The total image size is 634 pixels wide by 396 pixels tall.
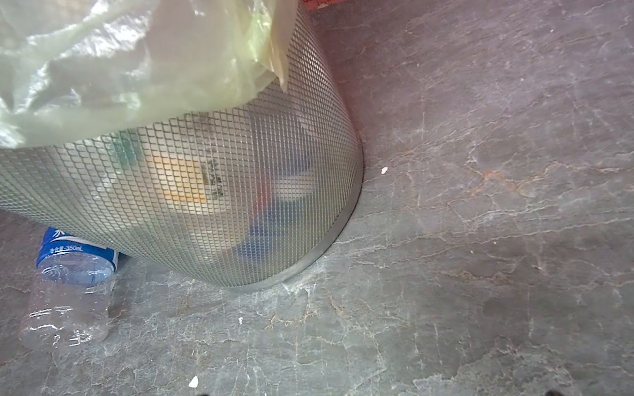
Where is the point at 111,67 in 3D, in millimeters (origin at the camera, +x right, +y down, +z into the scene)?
(-60, -36, 113)

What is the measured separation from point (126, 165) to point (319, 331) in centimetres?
16.9

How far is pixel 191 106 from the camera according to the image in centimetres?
13.6

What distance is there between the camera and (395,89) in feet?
1.172

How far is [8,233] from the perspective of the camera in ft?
1.887

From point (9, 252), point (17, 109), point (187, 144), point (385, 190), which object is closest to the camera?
point (17, 109)

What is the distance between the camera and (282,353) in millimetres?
268

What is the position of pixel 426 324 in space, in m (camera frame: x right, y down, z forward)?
(0.079, 0.086, 0.226)

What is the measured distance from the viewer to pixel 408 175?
296 mm

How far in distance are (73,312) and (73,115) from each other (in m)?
0.294

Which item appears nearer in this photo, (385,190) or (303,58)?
(303,58)

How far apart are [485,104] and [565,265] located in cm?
15.7

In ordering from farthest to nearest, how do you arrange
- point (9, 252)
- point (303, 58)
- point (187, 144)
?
point (9, 252), point (303, 58), point (187, 144)

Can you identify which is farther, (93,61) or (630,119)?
(630,119)

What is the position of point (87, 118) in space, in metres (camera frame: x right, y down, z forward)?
(-0.069, -0.022, 0.117)

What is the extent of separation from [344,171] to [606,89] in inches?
8.97

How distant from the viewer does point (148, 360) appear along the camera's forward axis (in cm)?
32.9

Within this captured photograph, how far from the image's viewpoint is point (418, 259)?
0.828 ft

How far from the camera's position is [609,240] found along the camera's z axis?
0.639ft

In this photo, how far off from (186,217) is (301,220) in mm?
79

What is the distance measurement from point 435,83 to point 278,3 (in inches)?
8.75

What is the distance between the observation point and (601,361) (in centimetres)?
16.7

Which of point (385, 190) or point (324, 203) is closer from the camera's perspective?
point (324, 203)
